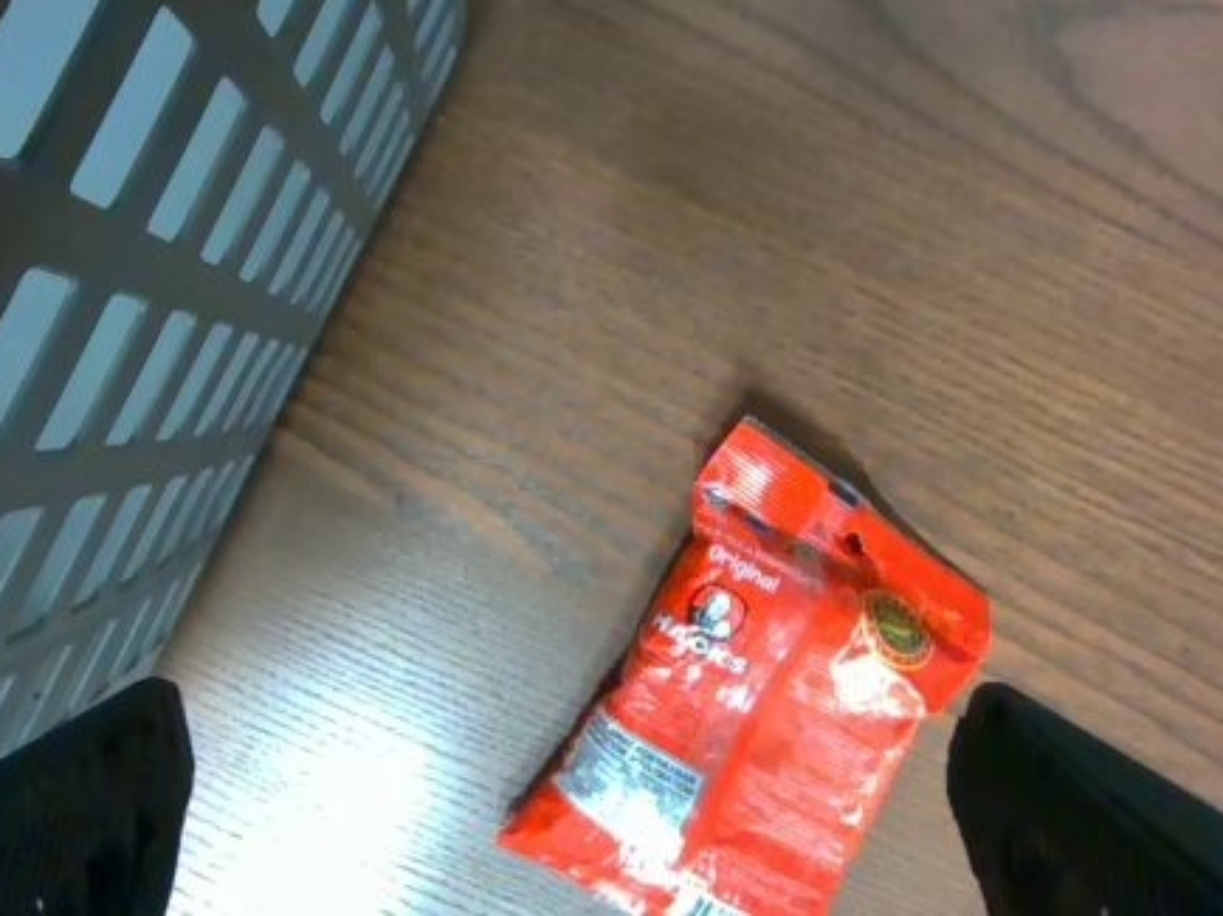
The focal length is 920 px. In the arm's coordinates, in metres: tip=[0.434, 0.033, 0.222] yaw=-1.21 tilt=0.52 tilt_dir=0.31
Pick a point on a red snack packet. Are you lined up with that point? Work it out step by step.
Red snack packet: at (812, 638)
Spot straight below the gripper: (543, 548)
Error right in the image ≈ 0.085 m
Error up in the image ≈ -0.025 m
Image right, in the arm's axes = (cos(yaw), sin(yaw)) = (cos(-1.21), sin(-1.21)) = (0.353, -0.936)
Image up, in the arm's axes = (-sin(yaw), cos(yaw)) = (0.936, 0.353)
Move = error right * image right + error up * image up = 0.085 * (0.353, -0.936) + (-0.025) * (0.936, 0.353) = (0.007, -0.088) m
New position = tip + move = (0.434, 0.033) + (0.007, -0.088) = (0.441, -0.055) m
Length of the move = sqrt(0.007^2 + (-0.088)^2) = 0.088 m
Lined up (within 0.02 m)? 0.088 >= 0.02, so no
